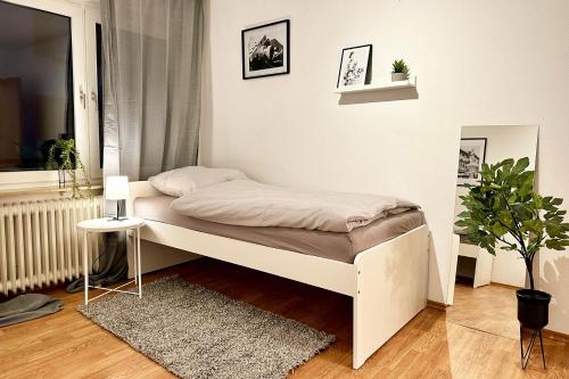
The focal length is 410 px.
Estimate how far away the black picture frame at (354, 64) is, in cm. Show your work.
Opposite edges: (354, 46), (354, 86)
Real span ≈ 26.1 cm
Span in the image = 86 - 46 = 40 px
Depth = focal length * real span / span in the image = 410 * 26.1 / 40 = 267.5 cm
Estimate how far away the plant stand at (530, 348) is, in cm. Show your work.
Opposite edges: (520, 326), (523, 369)
Real span ≈ 20.6 cm
Span in the image = sqrt((523 - 520)^2 + (369 - 326)^2) = 43 px
Depth = focal length * real span / span in the image = 410 * 20.6 / 43 = 196.4 cm
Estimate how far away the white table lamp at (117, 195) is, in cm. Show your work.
Opposite edges: (117, 175), (117, 219)
Real span ≈ 29.0 cm
Span in the image = 219 - 175 = 44 px
Depth = focal length * real span / span in the image = 410 * 29.0 / 44 = 270.2 cm
